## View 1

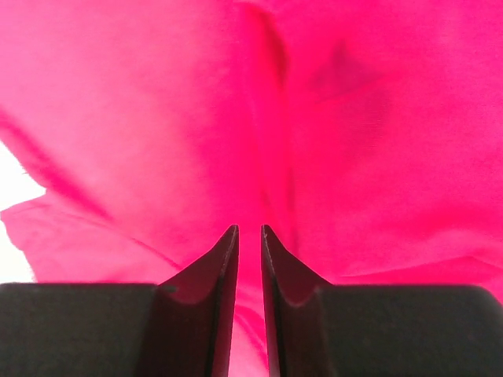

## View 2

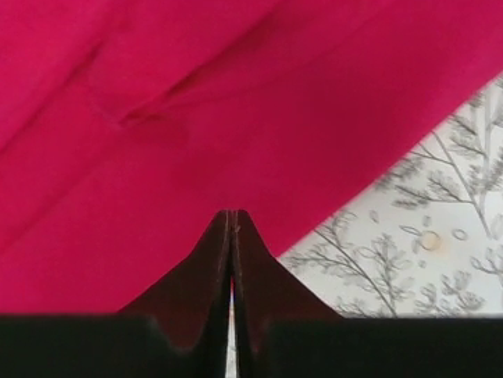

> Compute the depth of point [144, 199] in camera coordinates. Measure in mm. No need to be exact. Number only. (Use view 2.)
258
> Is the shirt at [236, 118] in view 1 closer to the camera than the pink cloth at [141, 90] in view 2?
Yes
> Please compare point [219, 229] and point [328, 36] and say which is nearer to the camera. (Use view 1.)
point [328, 36]
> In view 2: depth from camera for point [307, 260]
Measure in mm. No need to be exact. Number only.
265
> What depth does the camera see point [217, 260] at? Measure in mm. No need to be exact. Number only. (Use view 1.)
97
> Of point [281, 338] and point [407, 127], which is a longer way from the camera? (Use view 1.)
point [407, 127]
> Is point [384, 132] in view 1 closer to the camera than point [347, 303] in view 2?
Yes
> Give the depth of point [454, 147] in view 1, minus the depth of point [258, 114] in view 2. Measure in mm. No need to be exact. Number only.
-108
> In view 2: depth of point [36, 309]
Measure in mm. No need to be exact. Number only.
276
